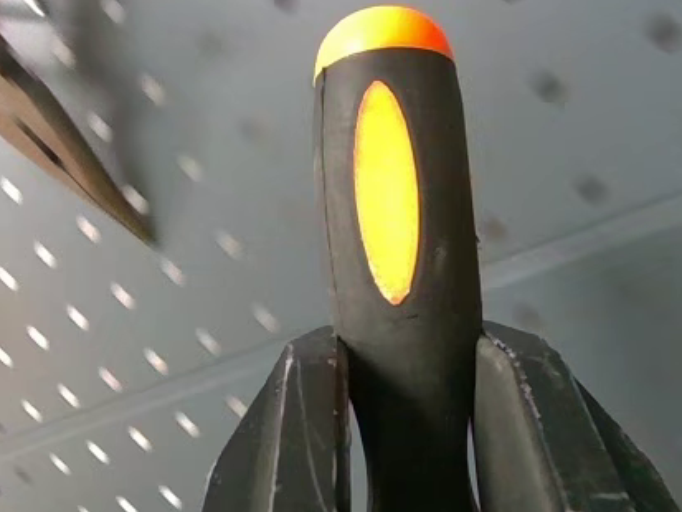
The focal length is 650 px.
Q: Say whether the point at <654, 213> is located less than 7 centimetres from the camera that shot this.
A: No.
